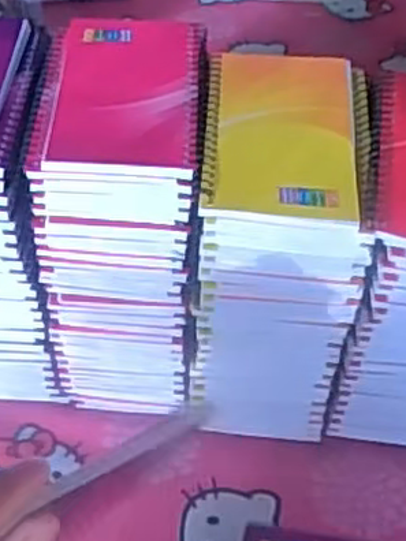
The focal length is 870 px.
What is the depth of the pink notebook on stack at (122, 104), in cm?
50.0
